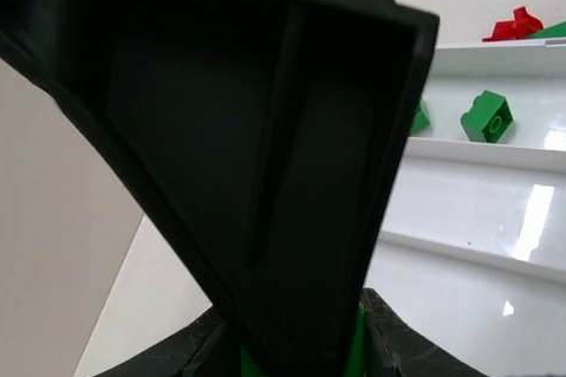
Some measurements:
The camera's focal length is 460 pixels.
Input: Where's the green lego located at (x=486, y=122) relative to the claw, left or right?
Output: Right
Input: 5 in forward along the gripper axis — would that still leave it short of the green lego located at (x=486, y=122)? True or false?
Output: True
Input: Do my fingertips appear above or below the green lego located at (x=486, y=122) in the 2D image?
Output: Below
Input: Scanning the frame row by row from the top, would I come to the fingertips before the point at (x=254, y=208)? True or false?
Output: False
